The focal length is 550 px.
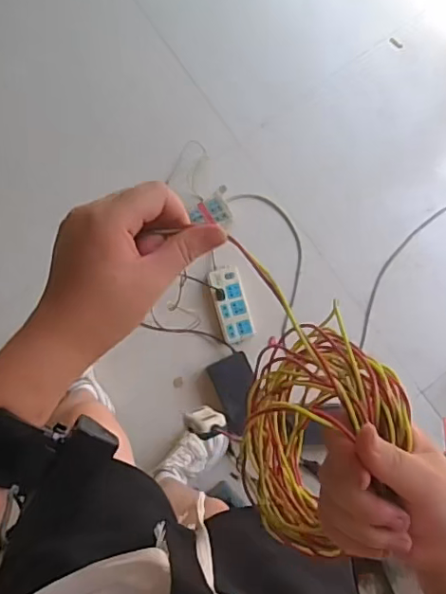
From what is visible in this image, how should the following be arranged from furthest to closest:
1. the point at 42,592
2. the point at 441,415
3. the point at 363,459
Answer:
the point at 441,415
the point at 42,592
the point at 363,459

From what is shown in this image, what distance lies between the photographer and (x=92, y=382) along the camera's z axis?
45.60 inches

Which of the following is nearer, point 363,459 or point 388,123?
point 363,459

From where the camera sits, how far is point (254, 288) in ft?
4.152

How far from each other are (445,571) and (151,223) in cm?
26.9

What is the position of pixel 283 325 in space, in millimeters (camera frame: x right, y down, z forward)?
(141, 67, 1273)

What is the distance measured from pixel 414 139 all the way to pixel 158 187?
120.8 cm

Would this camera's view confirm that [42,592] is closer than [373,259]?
Yes

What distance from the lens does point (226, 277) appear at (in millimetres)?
1277

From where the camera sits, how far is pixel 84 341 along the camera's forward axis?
310mm

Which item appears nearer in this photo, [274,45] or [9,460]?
[9,460]

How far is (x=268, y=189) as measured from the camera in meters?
1.333

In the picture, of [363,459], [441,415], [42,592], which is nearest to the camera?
[363,459]

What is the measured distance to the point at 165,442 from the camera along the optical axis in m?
1.244

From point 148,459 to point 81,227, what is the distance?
1013mm

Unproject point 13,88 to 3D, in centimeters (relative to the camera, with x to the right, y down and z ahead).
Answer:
(-51.6, -51.5, 136.4)

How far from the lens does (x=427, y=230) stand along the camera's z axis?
4.329 ft

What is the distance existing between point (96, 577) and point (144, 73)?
3.926ft

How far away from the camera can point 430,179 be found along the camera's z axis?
4.425 ft

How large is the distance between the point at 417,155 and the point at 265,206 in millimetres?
410

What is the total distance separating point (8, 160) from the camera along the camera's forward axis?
142.0 cm

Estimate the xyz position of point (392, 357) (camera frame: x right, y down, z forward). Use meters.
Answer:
(0.410, 0.147, 1.312)

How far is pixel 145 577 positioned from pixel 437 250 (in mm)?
1138
